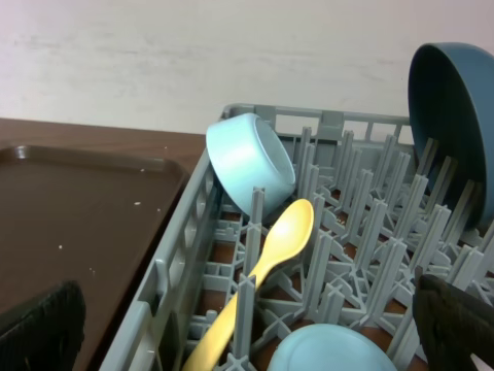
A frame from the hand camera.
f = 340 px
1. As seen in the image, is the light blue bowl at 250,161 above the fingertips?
Yes.
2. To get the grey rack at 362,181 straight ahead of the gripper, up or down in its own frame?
In the tool frame, the vertical direction toward the grey rack at 362,181 is down.
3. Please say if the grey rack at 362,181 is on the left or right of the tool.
For the grey rack at 362,181, it's right.
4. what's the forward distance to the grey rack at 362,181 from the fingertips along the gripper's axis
That'd be 23.8 centimeters.
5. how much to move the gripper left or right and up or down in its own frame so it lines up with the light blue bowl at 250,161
Move the gripper 0.7 centimeters right and 4.1 centimeters down.
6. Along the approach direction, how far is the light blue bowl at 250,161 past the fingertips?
22.6 centimeters forward.
